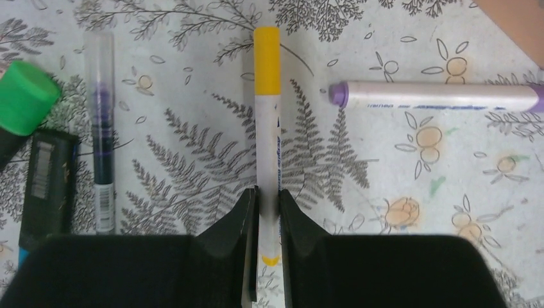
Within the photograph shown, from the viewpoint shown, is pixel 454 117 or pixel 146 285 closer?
pixel 146 285

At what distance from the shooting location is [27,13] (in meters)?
0.151

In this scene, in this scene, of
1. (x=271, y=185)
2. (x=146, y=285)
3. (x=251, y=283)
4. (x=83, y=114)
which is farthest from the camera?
(x=83, y=114)

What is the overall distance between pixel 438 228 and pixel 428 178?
0.101ft

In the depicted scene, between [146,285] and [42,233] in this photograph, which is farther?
[42,233]

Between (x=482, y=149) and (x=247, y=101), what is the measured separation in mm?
126

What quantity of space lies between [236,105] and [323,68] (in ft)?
0.162

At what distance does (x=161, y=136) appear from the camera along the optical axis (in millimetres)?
158

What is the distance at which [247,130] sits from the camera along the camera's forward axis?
0.499 ft

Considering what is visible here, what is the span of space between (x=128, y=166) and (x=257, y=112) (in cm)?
8.9

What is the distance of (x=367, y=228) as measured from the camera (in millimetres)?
157

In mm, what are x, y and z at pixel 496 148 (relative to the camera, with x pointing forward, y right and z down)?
(141, 116, -4)

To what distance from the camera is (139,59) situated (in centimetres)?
15.0

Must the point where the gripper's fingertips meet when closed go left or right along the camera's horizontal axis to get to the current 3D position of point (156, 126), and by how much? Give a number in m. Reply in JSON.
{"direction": "left", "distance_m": 0.065}

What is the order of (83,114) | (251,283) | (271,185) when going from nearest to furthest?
(251,283), (271,185), (83,114)

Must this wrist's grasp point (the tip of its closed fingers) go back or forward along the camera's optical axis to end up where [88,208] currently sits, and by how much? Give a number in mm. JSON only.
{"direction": "forward", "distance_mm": 23}

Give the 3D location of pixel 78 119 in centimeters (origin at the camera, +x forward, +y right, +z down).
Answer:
(16.1, -11.5, -2.2)

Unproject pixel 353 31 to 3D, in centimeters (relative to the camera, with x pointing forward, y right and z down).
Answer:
(13.7, 4.0, -6.3)

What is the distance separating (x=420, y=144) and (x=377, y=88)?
0.038 meters

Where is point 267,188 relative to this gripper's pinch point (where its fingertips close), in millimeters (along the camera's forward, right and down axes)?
(-12, -1, -3)

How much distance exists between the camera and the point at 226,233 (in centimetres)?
8.3

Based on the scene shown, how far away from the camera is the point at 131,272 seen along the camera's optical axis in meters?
0.032

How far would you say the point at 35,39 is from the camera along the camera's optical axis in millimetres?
153

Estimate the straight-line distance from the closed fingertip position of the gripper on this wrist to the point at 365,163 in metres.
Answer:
0.054

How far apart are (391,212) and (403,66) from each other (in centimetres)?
7.8

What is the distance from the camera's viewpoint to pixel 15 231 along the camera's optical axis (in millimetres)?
181
